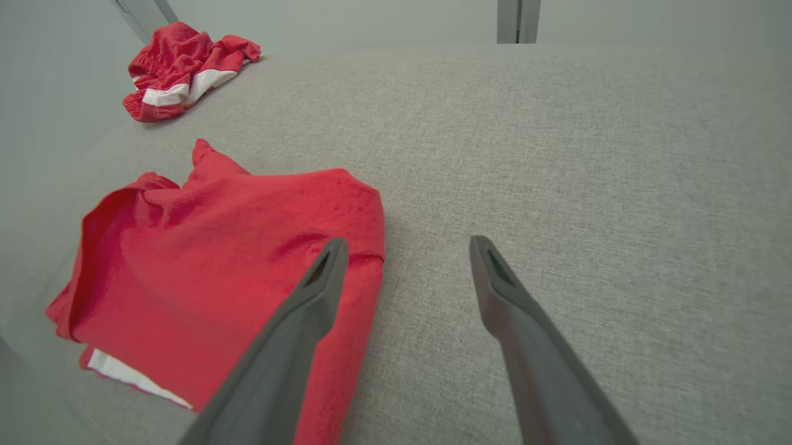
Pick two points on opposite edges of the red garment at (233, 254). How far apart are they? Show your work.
Actual size ~ 12.7 cm
Opposite edges: (184, 399), (260, 176)
Apparent size = sqrt((260 - 184)**2 + (399 - 176)**2) = 236 px
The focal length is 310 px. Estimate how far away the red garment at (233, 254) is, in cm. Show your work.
Depth = focal length * actual size / apparent size = 310 * 12.7 / 236 = 16.7 cm
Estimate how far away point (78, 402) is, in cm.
20.1
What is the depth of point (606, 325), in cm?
14.3
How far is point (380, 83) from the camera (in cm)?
32.7
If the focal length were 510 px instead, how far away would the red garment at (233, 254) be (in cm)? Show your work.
Depth = focal length * actual size / apparent size = 510 * 12.7 / 236 = 27.4 cm
